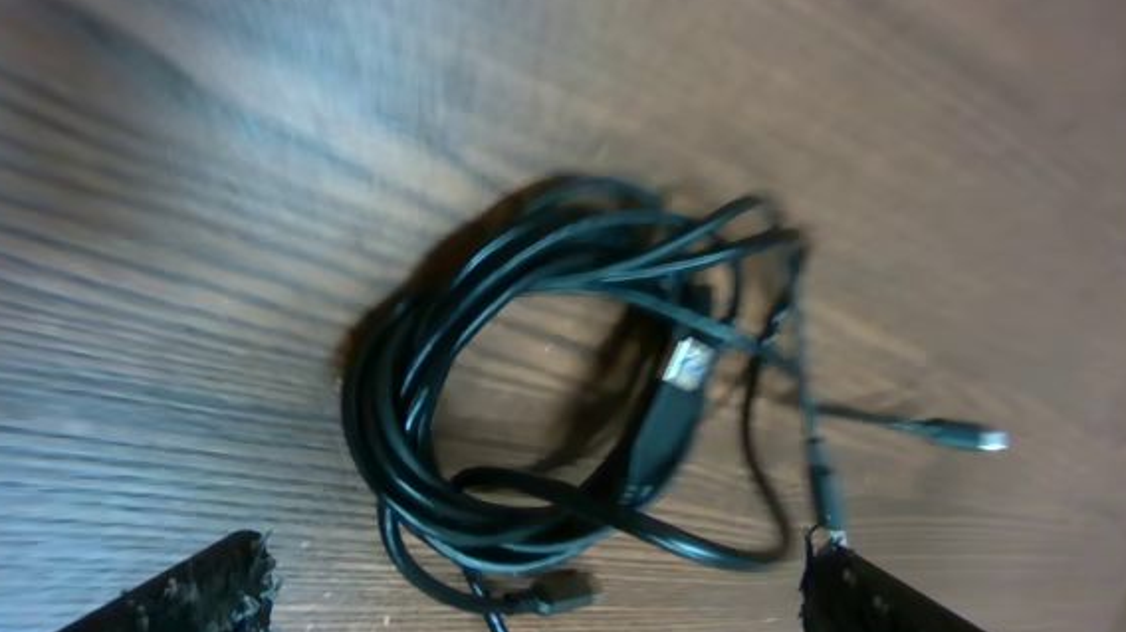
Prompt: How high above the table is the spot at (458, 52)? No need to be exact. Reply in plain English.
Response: Its height is 0.00 m.

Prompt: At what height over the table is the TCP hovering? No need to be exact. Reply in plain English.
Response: I'd estimate 0.08 m.

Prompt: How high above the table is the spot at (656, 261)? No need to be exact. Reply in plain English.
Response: It's 0.02 m up.

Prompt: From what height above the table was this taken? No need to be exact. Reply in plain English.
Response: It's 0.15 m up.

